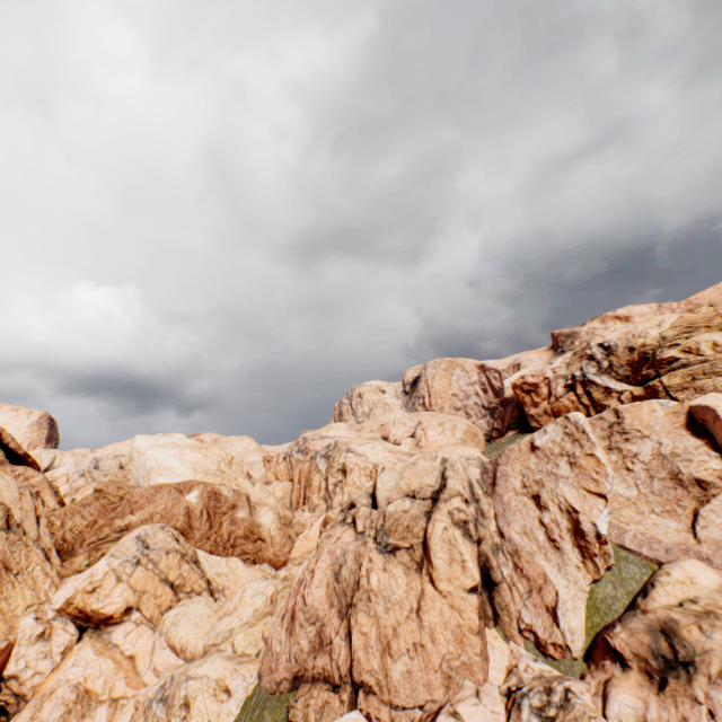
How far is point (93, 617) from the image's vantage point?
88.8 feet

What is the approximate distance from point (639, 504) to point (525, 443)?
15.1ft

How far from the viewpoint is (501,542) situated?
15.7 meters

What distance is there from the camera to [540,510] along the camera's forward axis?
1502 centimetres

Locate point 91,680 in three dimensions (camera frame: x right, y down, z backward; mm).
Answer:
(-17468, 20764, -23438)

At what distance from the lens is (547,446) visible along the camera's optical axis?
16141 mm

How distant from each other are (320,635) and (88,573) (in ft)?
77.1

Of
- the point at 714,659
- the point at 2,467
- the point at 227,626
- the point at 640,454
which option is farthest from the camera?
the point at 2,467

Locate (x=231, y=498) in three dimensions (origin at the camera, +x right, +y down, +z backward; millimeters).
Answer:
(-15419, 16362, -43094)

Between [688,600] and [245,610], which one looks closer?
[688,600]

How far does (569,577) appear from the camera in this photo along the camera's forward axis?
1337 cm

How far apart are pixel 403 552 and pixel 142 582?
83.9 ft

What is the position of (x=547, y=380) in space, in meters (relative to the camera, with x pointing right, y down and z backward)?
(35.65, 3.77, -68.94)

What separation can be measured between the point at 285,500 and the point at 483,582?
206 ft

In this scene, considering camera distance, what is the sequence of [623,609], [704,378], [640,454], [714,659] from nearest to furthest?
[714,659]
[623,609]
[640,454]
[704,378]

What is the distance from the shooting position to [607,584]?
1295 centimetres

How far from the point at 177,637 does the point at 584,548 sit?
28224 millimetres

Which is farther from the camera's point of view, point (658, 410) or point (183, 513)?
point (183, 513)

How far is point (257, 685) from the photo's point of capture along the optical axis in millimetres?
17875

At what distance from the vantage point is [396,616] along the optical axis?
14.6 meters

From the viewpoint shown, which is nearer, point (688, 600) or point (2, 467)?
point (688, 600)

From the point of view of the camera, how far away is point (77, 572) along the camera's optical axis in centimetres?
3109

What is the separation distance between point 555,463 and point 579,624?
5.66 metres
